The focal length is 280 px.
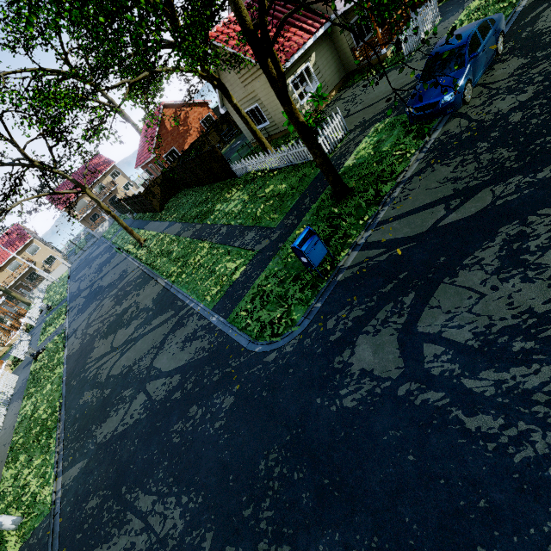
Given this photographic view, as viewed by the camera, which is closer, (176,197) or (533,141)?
(533,141)

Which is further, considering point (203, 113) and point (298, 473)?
point (203, 113)

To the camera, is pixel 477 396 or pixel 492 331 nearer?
pixel 477 396

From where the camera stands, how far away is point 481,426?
12.3 feet

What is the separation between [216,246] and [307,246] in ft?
24.0

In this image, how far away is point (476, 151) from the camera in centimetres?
716

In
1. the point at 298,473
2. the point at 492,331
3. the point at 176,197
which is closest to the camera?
the point at 492,331

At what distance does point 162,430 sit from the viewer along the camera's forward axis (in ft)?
24.2

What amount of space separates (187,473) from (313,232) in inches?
247

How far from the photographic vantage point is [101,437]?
8.85m

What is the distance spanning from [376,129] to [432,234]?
6.98 m

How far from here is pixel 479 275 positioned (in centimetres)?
508

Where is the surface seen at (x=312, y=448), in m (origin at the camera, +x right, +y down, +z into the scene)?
(0.64, 3.05, 4.85)

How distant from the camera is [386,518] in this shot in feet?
12.2

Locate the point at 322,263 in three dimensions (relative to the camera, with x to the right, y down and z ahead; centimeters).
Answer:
(135, -33, 792)

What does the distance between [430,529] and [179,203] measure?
2503 cm

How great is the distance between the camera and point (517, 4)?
36.3 ft

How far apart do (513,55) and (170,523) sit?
52.6ft

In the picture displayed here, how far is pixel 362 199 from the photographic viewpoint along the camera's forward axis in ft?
28.3

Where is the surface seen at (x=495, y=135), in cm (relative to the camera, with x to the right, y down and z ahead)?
(570, -363, 714)

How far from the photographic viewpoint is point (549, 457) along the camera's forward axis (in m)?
3.23

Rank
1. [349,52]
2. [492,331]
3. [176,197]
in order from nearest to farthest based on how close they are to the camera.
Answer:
1. [492,331]
2. [349,52]
3. [176,197]

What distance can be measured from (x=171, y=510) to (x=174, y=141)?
124ft
